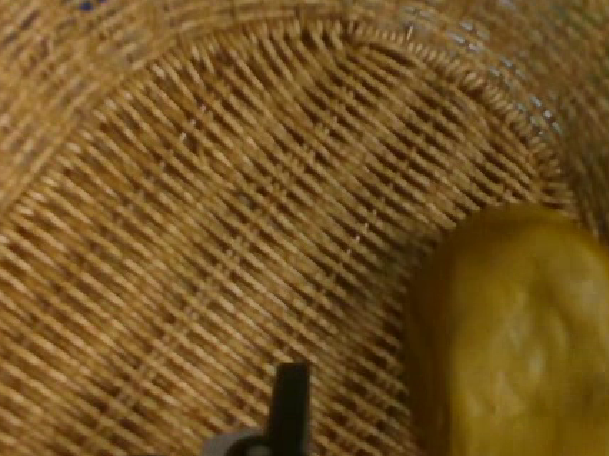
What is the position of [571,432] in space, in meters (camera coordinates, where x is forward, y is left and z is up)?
(0.206, -0.064, -0.049)

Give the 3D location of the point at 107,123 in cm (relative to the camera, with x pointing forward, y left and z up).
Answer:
(26.6, 5.9, 3.2)

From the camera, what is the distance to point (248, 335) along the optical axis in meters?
0.256

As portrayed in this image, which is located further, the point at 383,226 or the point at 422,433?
the point at 383,226

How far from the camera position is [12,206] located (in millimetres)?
257

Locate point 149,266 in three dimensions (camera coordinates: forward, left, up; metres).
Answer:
(0.260, 0.046, -0.012)

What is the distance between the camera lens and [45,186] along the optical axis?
259 millimetres

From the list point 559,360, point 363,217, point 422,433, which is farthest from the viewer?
point 363,217

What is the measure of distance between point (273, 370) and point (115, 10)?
0.116 metres

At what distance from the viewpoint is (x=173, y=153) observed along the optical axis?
0.267m

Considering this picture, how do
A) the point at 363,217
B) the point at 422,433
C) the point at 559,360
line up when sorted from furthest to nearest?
the point at 363,217
the point at 422,433
the point at 559,360

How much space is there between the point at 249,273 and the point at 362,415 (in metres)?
0.054

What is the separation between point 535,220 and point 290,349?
8.1 cm

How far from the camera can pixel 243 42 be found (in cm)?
27.6

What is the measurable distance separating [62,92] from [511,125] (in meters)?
0.139

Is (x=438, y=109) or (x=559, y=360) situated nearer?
(x=559, y=360)

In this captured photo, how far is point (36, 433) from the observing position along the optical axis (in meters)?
0.245

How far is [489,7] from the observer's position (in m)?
0.272

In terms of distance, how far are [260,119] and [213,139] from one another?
0.016 metres

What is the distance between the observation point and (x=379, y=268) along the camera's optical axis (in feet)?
0.867

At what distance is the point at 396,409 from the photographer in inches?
9.99

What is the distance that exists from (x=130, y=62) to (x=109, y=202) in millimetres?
44
